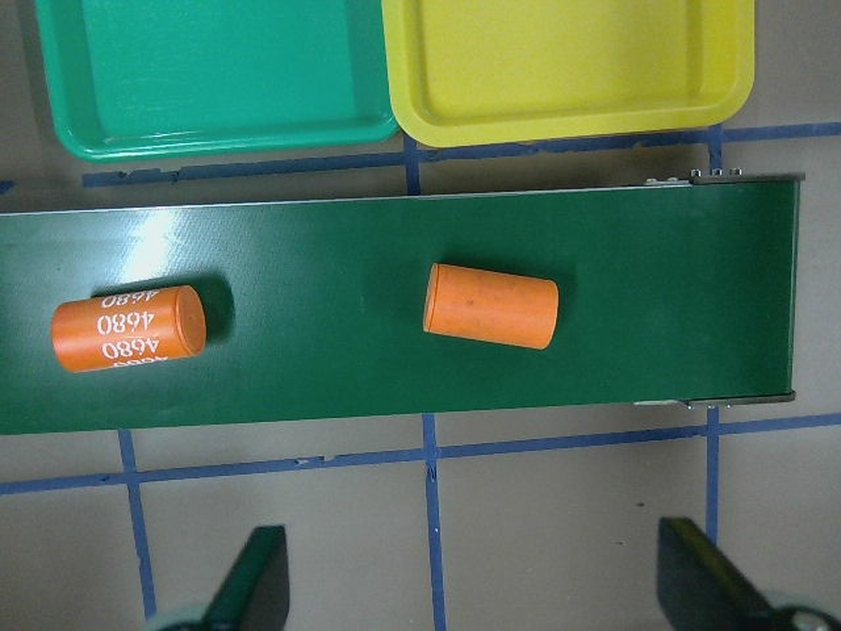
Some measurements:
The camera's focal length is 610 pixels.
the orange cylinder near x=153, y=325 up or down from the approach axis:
Up
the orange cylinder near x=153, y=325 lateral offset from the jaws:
Left 18.3 cm
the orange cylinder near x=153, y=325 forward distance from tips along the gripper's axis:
22.8 cm
